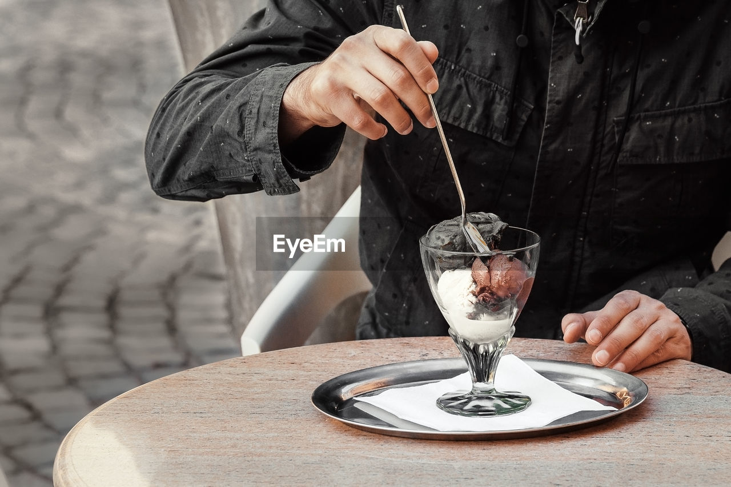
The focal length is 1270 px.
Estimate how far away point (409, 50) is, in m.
1.052
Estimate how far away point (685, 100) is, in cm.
136.5
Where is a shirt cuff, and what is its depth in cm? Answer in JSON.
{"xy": [269, 140], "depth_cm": 122.3}
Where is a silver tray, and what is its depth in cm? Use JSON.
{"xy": [446, 369], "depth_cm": 112.3}
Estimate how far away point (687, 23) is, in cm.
134.9
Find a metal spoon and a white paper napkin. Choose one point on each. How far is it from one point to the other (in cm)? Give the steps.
Metal spoon: pixel (466, 224), depth ≈ 103.5 cm
White paper napkin: pixel (506, 379), depth ≈ 108.8 cm
Difference in the image plane ≈ 13.7 cm
Depth difference = 108.8 − 103.5 = 5.3 cm
Total distance = √(difference in the image plane² + depth difference²) = √(13.7² + 5.3²) = 14.7 cm
